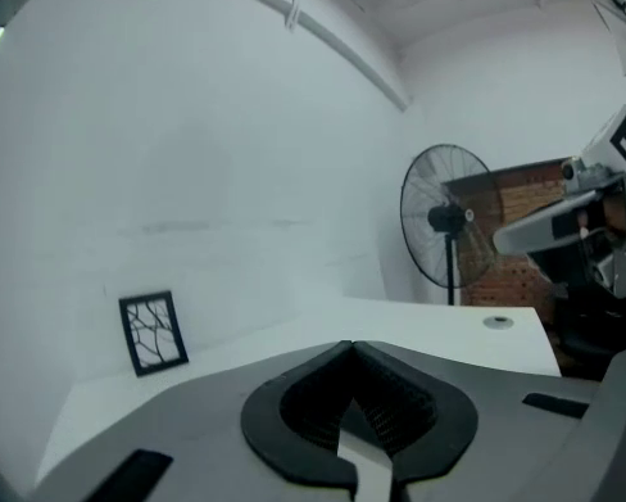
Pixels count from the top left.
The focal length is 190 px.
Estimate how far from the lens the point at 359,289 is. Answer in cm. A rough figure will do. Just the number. 78
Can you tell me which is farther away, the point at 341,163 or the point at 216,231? point at 341,163
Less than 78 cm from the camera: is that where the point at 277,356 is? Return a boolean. True
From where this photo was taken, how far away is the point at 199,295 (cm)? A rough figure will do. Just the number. 42
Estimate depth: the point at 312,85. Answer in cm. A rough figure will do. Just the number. 70
